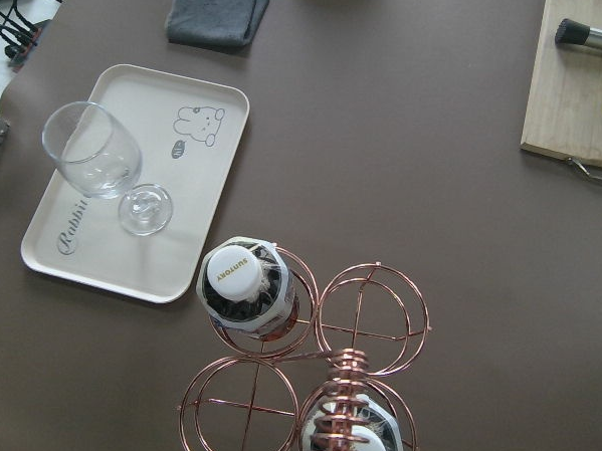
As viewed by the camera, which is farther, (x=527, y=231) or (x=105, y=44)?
(x=105, y=44)

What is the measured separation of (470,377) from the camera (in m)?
0.539

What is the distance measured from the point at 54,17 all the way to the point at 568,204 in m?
0.777

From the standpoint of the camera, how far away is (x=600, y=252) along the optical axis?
58.5 cm

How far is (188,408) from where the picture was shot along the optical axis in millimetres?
529

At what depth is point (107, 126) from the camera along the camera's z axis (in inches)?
17.31

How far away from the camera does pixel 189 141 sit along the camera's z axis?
0.636 metres

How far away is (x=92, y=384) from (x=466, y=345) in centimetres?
44.0

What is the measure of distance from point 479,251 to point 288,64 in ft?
1.208

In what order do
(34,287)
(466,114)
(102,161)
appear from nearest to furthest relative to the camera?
(102,161) < (34,287) < (466,114)

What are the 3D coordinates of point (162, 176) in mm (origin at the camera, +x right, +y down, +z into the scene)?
(-184, -65, 621)

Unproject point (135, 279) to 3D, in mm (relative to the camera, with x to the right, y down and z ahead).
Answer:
(-205, 67, 577)

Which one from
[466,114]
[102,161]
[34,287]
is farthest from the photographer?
[466,114]

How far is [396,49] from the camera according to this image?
26.82 inches

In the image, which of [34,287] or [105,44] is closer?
[34,287]

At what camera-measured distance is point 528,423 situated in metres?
0.523

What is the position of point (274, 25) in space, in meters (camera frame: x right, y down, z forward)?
(-0.039, -0.296, 0.696)

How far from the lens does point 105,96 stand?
0.659 meters

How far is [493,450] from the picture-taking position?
0.515m

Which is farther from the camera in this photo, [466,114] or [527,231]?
[466,114]

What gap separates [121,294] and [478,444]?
1.480 ft

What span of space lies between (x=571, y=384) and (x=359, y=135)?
15.71 inches

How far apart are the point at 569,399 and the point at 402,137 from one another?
1.238 feet
